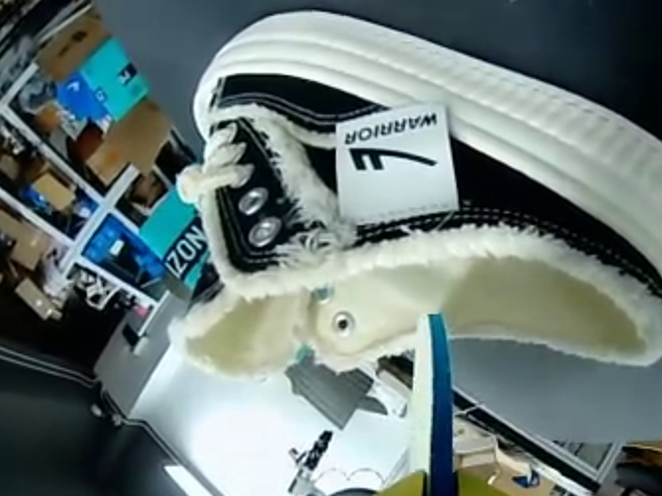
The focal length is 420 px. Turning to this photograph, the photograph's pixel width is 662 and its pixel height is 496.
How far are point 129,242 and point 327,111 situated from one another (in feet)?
10.91

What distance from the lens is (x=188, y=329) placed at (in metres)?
0.14

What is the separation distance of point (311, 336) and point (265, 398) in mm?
3480

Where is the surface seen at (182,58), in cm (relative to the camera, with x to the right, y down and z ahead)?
(-13.4, -16.2, 31.5)

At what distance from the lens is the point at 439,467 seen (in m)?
0.09

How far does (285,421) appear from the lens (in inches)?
129.15

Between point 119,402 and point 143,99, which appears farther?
point 119,402

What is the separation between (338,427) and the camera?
2.98 m

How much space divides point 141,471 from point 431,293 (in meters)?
3.93

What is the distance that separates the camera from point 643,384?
0.20 metres

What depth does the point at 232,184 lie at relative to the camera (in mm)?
156

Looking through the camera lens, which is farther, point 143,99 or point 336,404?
point 336,404

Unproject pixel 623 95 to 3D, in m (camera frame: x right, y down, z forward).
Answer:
(0.079, -0.048, 0.092)

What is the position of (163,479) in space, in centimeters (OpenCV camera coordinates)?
(-160.2, 189.2, 304.2)

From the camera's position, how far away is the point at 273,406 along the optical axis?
11.005 ft

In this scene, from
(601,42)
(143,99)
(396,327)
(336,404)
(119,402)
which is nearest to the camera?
(601,42)

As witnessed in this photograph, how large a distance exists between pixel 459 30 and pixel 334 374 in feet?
10.02

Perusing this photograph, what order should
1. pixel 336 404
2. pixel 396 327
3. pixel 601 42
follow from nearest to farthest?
1. pixel 601 42
2. pixel 396 327
3. pixel 336 404

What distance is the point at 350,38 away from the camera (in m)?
0.15

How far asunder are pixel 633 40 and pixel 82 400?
4.31 m

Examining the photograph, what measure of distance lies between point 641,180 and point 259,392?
11.939ft

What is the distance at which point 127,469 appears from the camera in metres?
3.07

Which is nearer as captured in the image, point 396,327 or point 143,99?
point 396,327
